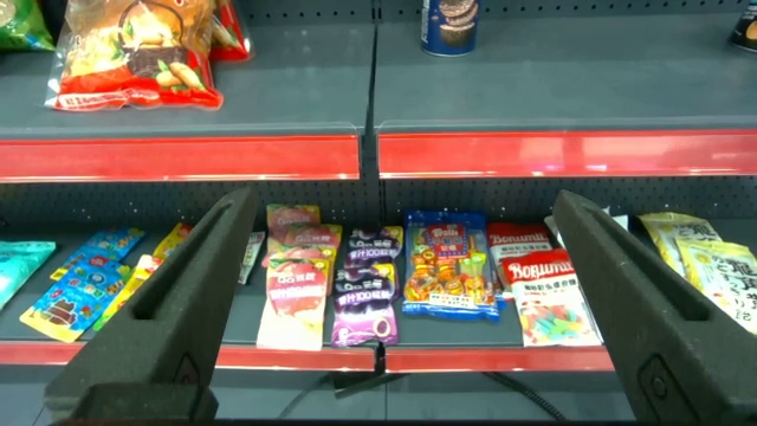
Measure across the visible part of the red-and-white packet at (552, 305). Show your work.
Actual span ~ 16.3 cm
Edge pixels: (538, 252), (563, 345)
Span in the image = sqrt((563 - 538)**2 + (345 - 252)**2) = 96 px
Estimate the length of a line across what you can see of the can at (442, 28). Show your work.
Actual span ~ 6.2 cm
Edge pixels: (421, 28), (476, 28)
Span in the image = 476 - 421 = 55 px
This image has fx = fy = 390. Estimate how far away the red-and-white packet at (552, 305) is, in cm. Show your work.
Distance = focal length * actual span / span in the image = 390 * 16.3 / 96 = 66.2 cm
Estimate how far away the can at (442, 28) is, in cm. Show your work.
Distance = focal length * actual span / span in the image = 390 * 6.2 / 55 = 44.0 cm
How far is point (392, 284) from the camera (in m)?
0.69
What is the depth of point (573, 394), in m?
0.93
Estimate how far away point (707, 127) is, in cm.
33.7
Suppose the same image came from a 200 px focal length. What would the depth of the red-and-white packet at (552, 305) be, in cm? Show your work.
Distance = focal length * actual span / span in the image = 200 * 16.3 / 96 = 34.0 cm
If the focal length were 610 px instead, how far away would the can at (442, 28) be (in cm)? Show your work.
Distance = focal length * actual span / span in the image = 610 * 6.2 / 55 = 68.8 cm
